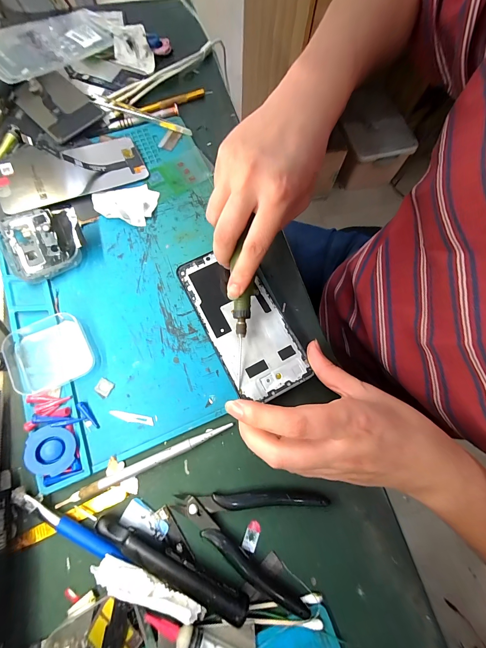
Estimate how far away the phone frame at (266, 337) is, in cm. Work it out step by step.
Edges: (209, 252), (281, 393)
Actual span across the line of sight ≈ 15.5 cm
Apparent span = √((281 − 209)² + (393 − 252)²) = 158 px
Focal length ≈ 270 px
Distance from the camera = focal length × actual span / apparent span = 270 × 15.5 / 158 = 26.5 cm
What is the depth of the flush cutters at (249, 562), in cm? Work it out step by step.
Edges: (175, 504), (311, 504)
Actual span across the line of sight ≈ 10.5 cm
Apparent span = 311 − 175 = 136 px
Distance from the camera = focal length × actual span / apparent span = 270 × 10.5 / 136 = 20.8 cm
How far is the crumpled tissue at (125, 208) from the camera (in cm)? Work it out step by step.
Edges: (93, 209), (159, 196)
Actual span across the line of sight ≈ 7.7 cm
Apparent span = √((159 − 93)² + (209 − 196)²) = 67 px
Distance from the camera = focal length × actual span / apparent span = 270 × 7.7 / 67 = 31.0 cm
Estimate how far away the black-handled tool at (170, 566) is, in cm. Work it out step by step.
Edges: (95, 523), (246, 614)
Actual span across the line of sight ≈ 12.8 cm
Apparent span = √((246 − 95)² + (614 − 523)²) = 176 px
Distance from the camera = focal length × actual span / apparent span = 270 × 12.8 / 176 = 19.6 cm
